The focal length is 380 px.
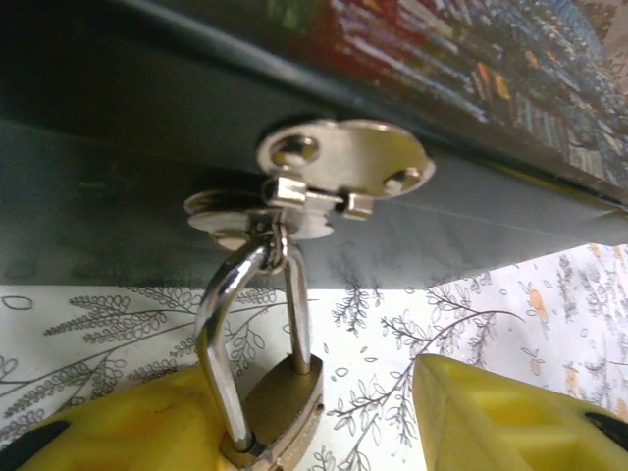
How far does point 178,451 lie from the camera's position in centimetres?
6.1

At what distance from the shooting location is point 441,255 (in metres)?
0.105

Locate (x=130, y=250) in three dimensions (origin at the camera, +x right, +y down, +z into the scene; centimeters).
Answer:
(-3.6, 0.3, 7.4)

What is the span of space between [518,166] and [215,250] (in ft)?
0.185

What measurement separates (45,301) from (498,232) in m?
0.105

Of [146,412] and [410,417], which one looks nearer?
[146,412]

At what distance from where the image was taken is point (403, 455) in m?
0.131

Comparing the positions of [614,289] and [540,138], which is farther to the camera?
[614,289]

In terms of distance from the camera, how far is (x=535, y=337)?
0.692 ft

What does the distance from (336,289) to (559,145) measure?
87 mm

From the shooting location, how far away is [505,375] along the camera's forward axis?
18.2cm

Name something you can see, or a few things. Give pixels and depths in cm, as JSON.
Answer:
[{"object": "hasp", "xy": [343, 167], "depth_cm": 4.6}]

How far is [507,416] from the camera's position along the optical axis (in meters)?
0.073

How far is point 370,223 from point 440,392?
36mm

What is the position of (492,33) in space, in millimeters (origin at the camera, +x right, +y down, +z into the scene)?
(29, -34, 63)

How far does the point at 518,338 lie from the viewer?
7.87 inches

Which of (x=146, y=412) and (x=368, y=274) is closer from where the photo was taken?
(x=146, y=412)

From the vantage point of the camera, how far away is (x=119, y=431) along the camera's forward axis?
2.58 inches
